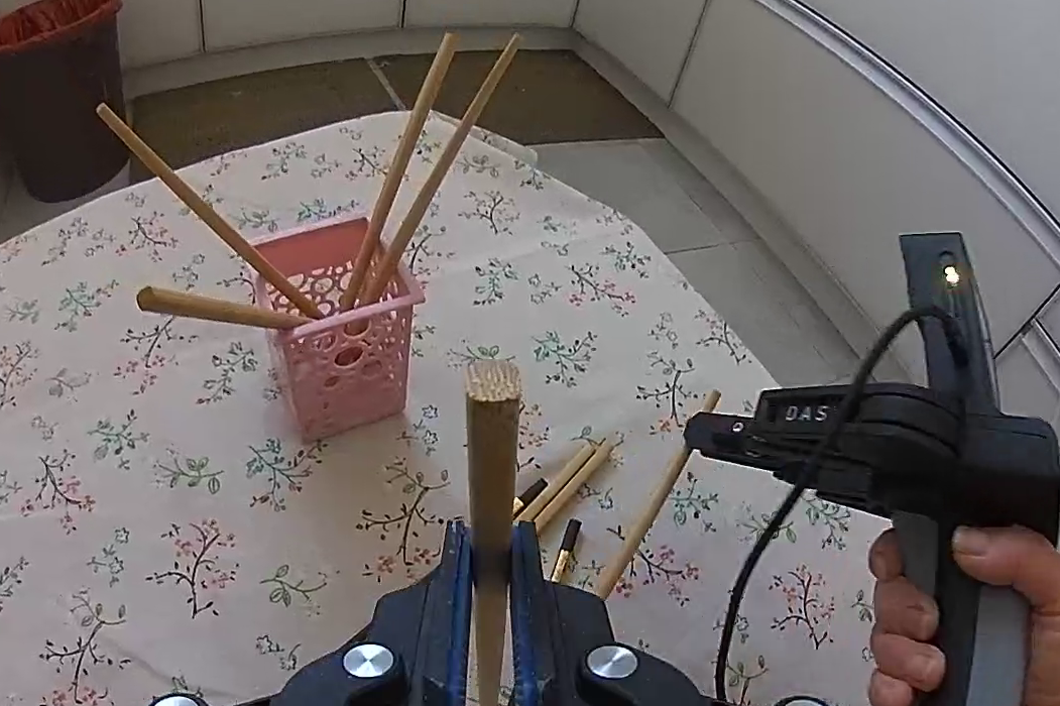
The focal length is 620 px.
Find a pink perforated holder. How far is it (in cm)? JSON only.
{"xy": [346, 364], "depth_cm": 32.3}
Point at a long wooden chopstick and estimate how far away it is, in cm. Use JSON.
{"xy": [155, 301], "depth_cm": 17.3}
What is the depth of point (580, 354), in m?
0.434
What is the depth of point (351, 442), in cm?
36.6
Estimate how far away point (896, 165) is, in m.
0.686
